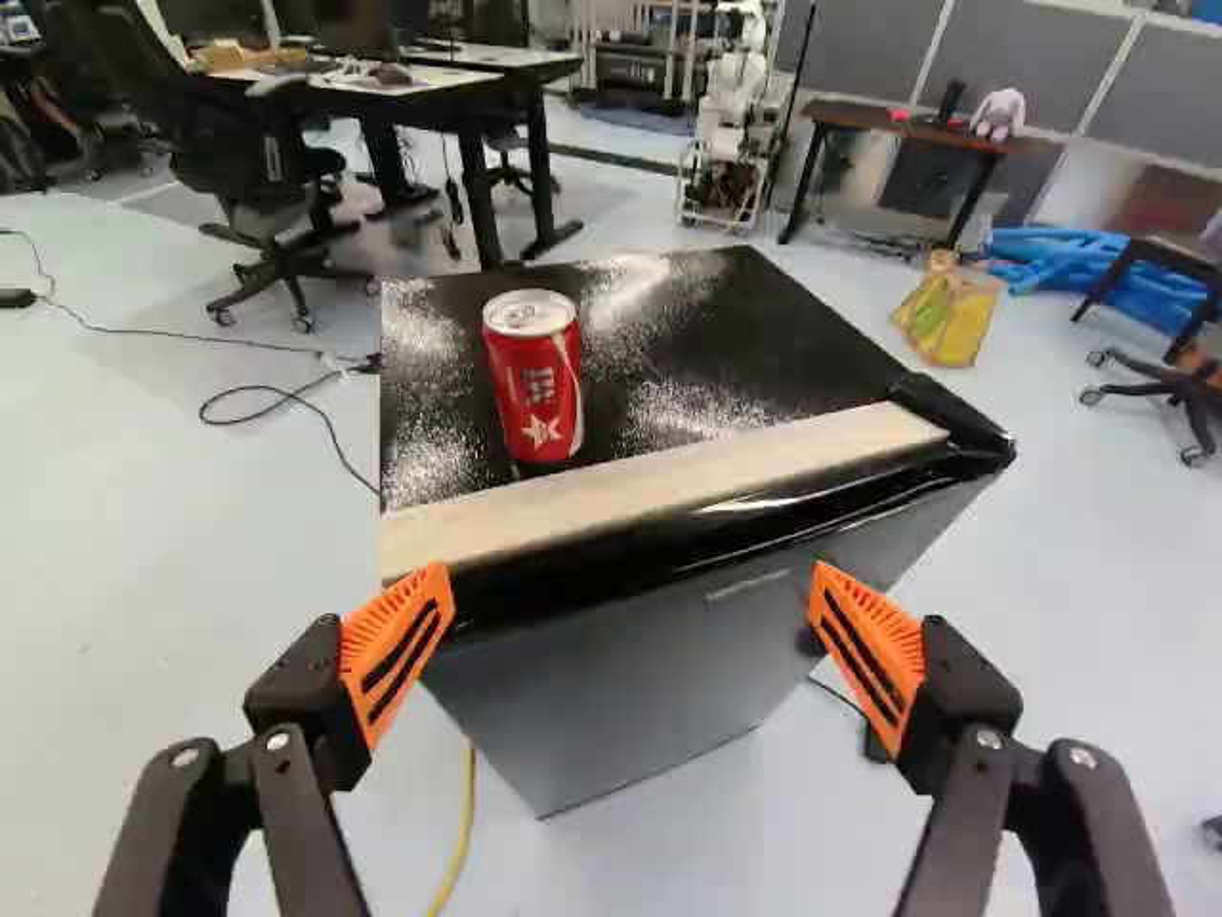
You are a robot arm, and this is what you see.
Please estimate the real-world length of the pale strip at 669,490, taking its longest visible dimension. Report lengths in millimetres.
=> 422 millimetres
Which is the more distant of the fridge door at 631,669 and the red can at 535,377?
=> the fridge door
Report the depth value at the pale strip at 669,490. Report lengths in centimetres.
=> 31.6 centimetres
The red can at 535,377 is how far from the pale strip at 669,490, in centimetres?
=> 11.6 centimetres
